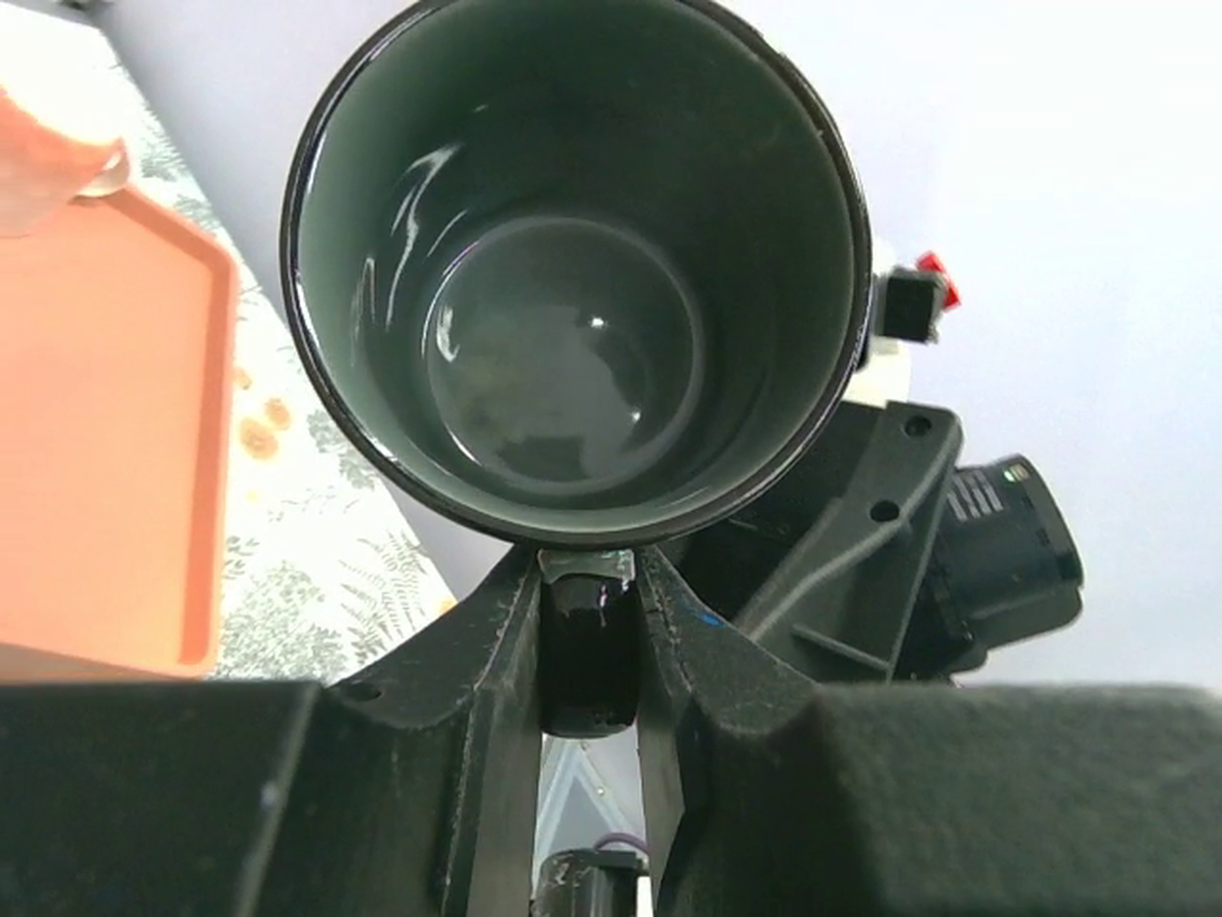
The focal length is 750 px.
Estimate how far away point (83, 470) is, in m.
0.420
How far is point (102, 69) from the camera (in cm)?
59.4
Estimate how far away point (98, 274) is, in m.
0.486
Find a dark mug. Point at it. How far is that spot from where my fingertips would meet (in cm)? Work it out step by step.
Where the fingertips would meet: at (589, 556), depth ≈ 14.9 cm
Dark mug: at (575, 234), depth ≈ 15.3 cm
Ahead = object depth - fingertip depth = 15.3 - 14.9 = 0.4 cm
Right of the fingertips ≈ -0.3 cm
Down from the fingertips ≈ -6.5 cm
Total distance = √(ahead² + right² + down²) = √(0.4² + (-0.3)² + (-6.5)²) = 6.5 cm
